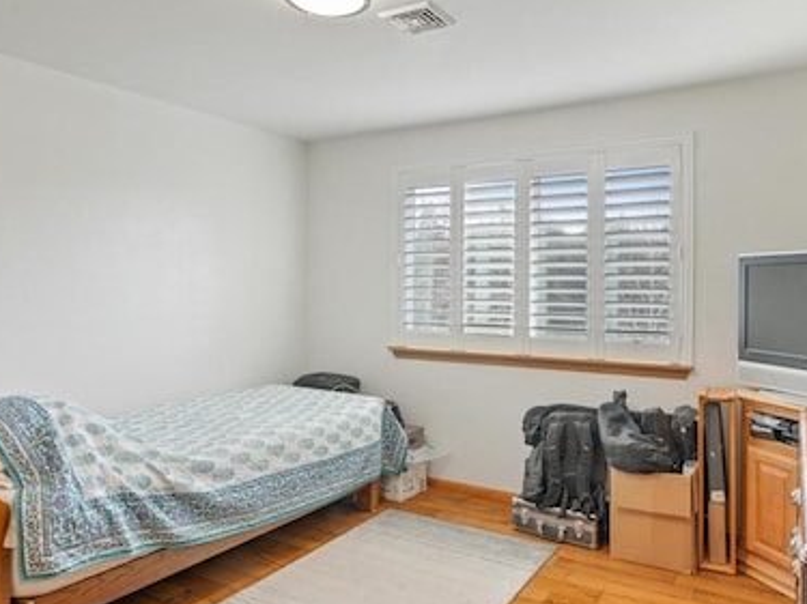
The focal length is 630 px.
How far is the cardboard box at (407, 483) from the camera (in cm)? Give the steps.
Edge pixels: (381, 497), (429, 471)
Real size ≈ 35.3 cm
Apparent size = √((429 - 381)² + (497 - 471)²) = 55 px
Distance from the camera = focal length × real size / apparent size = 630 × 35.3 / 55 = 404.3 cm
